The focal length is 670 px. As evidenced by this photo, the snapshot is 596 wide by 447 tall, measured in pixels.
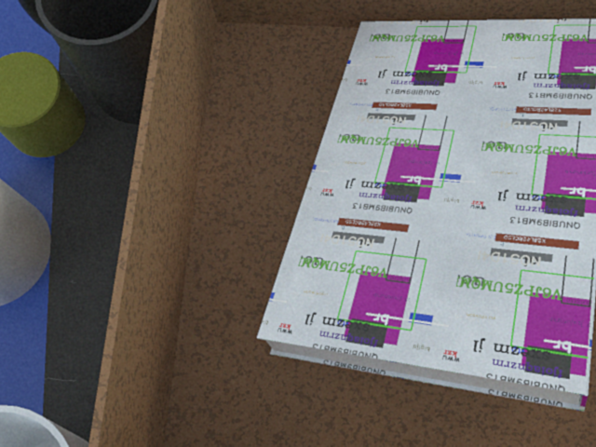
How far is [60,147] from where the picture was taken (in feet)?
1.474

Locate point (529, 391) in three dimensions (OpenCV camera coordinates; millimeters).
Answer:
(101, 74, 289)

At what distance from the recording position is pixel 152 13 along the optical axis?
0.375 m

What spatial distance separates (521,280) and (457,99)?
11.8 cm

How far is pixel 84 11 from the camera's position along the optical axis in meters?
0.430

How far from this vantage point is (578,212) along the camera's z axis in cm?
31.2

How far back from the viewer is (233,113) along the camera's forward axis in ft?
1.497

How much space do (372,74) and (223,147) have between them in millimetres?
114

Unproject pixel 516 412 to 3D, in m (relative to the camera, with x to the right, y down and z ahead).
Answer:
(0.128, 0.111, 0.387)

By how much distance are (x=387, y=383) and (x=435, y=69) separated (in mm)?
187

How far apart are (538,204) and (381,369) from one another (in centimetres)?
11.1

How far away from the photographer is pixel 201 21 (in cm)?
43.0

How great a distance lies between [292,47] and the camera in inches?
18.52

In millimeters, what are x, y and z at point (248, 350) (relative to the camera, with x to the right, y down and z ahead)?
(-30, 77, 405)

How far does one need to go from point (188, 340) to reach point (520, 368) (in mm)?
206

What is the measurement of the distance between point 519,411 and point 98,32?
0.363 metres

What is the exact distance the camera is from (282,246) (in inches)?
16.73

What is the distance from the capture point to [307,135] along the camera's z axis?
44.9 centimetres
